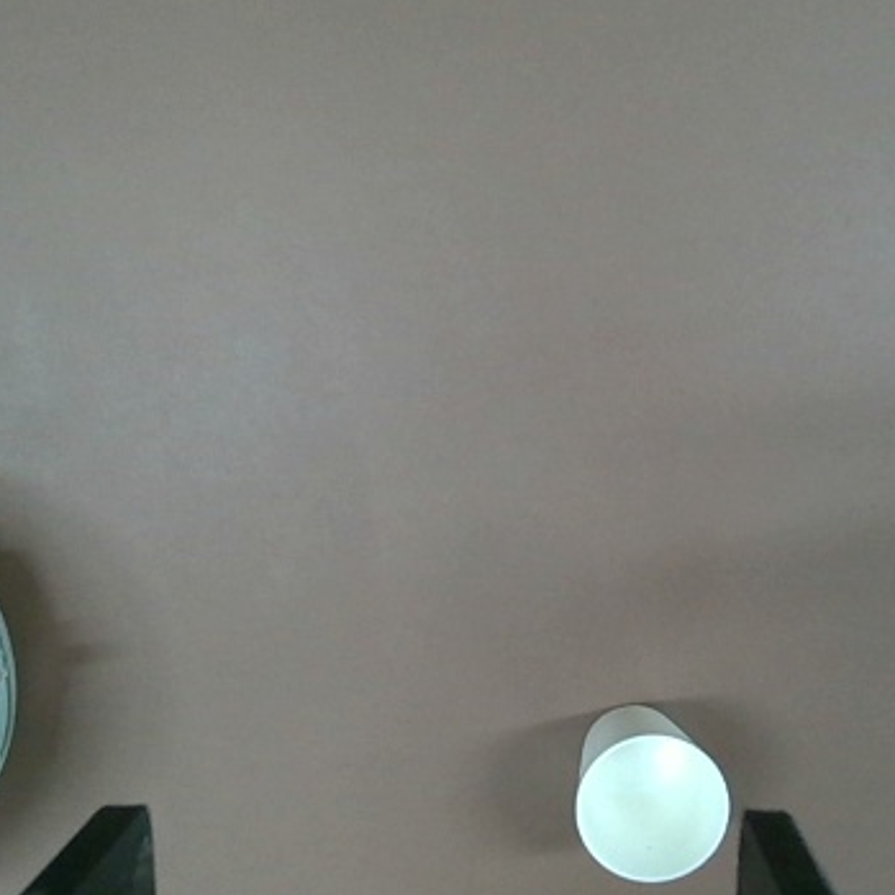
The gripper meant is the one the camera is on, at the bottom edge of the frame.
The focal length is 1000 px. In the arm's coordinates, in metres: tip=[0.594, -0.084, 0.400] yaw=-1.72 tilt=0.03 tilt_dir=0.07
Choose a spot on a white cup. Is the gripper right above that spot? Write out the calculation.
White cup: at (650, 803)
Where the gripper would land: (496, 556)
Gap right in the image: about 0.078 m
Gap up in the image: about -0.120 m
Image right, in the arm's axes = (cos(yaw), sin(yaw)) = (cos(-1.72), sin(-1.72)) = (-0.149, -0.989)
Image up, in the arm's axes = (-sin(yaw), cos(yaw)) = (0.989, -0.149)
Move = gap right * image right + gap up * image up = 0.078 * (-0.149, -0.989) + (-0.120) * (0.989, -0.149) = (-0.130, -0.059) m
Goal = tip + move = (0.594, -0.084) + (-0.130, -0.059) = (0.464, -0.143) m
Length of the move = sqrt((-0.130)^2 + (-0.059)^2) = 0.143 m
Lined up (within 0.02 m)? 0.143 >= 0.02, so no
